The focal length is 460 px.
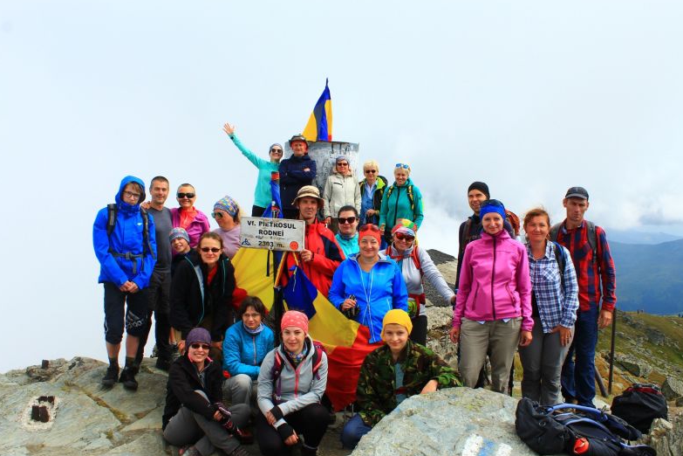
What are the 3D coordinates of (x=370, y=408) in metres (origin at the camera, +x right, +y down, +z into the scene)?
(0.43, 2.71, 6.93)

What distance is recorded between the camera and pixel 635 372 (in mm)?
46184

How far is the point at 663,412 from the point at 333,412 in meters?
5.72

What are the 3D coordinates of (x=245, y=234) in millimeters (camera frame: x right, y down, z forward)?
(-1744, 124, 8542)

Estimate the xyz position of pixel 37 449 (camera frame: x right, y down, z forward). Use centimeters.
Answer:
(-532, 387, 827)

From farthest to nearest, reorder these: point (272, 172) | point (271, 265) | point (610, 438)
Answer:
point (272, 172), point (271, 265), point (610, 438)

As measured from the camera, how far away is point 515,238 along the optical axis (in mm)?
7818

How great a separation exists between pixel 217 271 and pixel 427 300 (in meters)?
11.7

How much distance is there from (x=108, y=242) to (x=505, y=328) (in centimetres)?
738

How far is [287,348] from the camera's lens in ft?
23.0

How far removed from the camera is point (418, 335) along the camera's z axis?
8617 mm

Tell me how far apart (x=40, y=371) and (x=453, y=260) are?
19.3 m

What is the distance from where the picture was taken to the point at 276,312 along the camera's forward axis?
903 cm

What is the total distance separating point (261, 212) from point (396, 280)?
6053 mm

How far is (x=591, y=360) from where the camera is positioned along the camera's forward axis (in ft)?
28.3

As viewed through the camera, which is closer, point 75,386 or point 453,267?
point 75,386

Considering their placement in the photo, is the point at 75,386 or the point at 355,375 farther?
the point at 75,386

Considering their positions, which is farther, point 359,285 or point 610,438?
point 359,285

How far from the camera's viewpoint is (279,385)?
7118 millimetres

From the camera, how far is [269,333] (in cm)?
796

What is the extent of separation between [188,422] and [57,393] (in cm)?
441

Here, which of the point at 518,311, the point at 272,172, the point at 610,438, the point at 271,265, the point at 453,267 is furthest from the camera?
the point at 453,267

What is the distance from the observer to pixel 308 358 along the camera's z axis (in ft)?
23.4
